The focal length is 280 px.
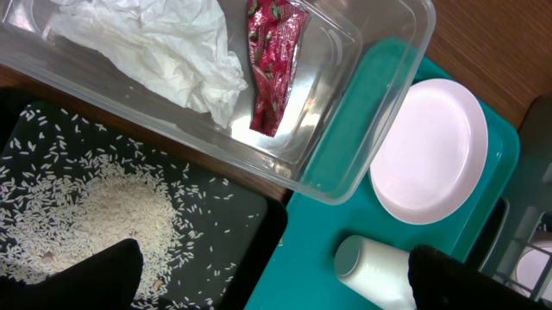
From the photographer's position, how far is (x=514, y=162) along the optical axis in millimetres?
408

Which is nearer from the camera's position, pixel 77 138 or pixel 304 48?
pixel 77 138

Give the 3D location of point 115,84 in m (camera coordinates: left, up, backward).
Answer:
(0.148, 0.065, -0.254)

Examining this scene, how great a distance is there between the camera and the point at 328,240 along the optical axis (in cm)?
35.5

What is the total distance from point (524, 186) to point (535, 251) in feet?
0.29

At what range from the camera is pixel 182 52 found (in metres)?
0.24

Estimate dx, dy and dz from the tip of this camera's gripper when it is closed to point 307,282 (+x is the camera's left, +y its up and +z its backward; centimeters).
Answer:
(-4.0, -12.9, -26.1)

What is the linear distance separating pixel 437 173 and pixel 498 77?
0.17m

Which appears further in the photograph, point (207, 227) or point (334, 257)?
point (334, 257)

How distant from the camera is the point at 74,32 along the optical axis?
0.690 feet

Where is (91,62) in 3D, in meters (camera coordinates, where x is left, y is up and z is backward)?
(0.164, 0.083, -0.246)

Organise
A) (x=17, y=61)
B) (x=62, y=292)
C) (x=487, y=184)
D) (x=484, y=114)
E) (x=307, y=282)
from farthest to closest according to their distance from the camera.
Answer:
1. (x=487, y=184)
2. (x=484, y=114)
3. (x=307, y=282)
4. (x=17, y=61)
5. (x=62, y=292)

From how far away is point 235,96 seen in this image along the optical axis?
0.27 meters

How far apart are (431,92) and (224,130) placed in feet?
0.87

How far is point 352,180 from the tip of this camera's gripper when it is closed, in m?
0.15

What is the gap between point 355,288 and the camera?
32.4cm

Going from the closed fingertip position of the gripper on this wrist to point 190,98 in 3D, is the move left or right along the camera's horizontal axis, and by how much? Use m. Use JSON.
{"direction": "left", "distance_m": 0.078}

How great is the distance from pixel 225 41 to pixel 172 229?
0.20 meters

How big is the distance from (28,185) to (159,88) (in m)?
0.15

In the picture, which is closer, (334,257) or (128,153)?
(128,153)

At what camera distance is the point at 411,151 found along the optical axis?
14.49 inches

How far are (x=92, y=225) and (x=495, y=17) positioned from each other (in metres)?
0.55

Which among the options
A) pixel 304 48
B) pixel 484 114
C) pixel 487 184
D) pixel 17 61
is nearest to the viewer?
pixel 17 61

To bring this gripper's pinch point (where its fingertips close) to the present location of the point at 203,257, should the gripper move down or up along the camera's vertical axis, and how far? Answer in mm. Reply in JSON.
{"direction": "down", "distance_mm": 79}

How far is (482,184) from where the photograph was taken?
1.369 feet

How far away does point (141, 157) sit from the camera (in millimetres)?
274

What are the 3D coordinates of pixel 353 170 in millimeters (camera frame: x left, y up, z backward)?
(-63, -13, -234)
